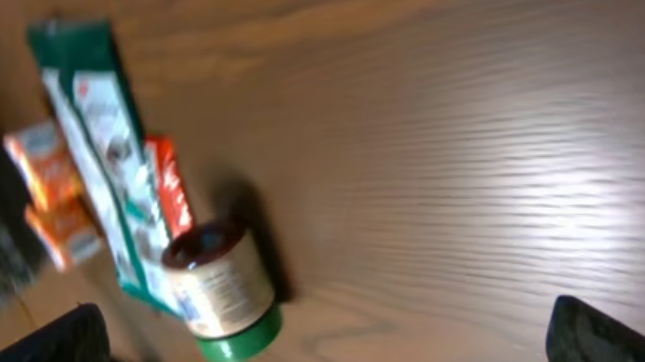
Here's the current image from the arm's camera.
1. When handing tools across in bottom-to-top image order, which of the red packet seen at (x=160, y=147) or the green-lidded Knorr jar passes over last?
The red packet
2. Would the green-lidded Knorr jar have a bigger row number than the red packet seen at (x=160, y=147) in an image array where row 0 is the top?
Yes
